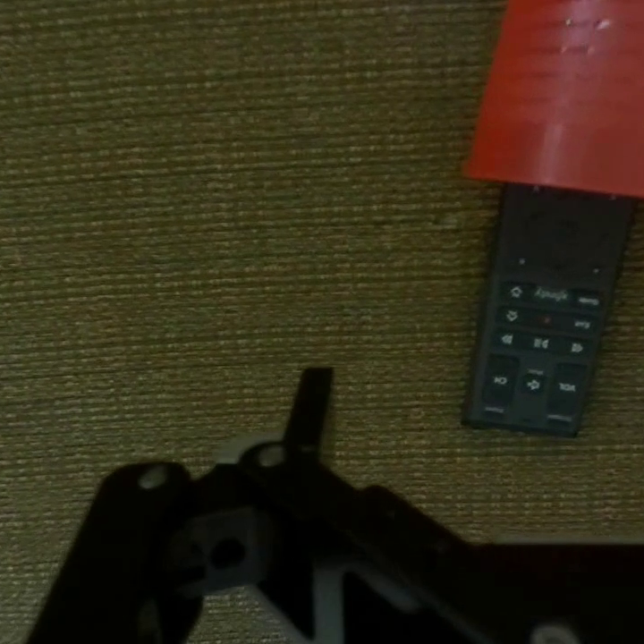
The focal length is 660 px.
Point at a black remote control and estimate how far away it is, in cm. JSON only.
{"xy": [561, 238], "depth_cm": 22.5}
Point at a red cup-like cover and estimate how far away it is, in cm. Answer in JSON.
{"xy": [608, 81], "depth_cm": 17.2}
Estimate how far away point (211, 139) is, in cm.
24.0
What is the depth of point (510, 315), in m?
0.235
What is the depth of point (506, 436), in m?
0.267
